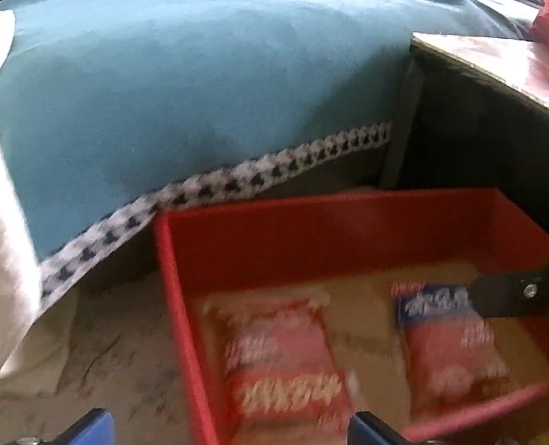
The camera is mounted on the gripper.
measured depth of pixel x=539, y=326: 30.8 cm.
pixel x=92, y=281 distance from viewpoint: 30.0 cm.
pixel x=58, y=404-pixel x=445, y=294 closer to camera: Pixel x=58, y=404.
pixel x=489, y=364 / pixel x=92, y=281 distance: 27.6 cm.
